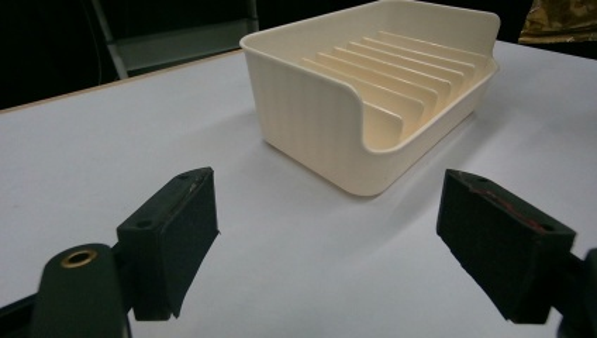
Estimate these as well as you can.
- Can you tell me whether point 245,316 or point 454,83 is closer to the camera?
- Point 245,316.
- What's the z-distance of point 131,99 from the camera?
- 37.0 cm.
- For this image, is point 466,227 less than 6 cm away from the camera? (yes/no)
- No.
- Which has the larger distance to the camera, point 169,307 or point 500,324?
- Point 500,324.
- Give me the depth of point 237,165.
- 26.9 cm.
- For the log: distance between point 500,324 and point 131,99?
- 41.1 cm.
